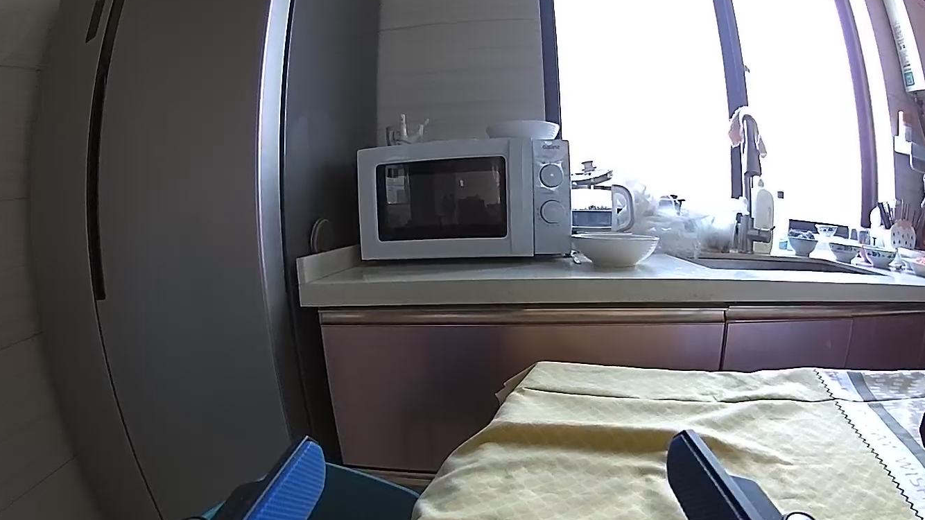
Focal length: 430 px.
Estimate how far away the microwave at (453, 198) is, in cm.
91.1
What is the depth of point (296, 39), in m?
0.605
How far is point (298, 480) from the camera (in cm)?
9.2
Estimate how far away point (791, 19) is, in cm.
108.0
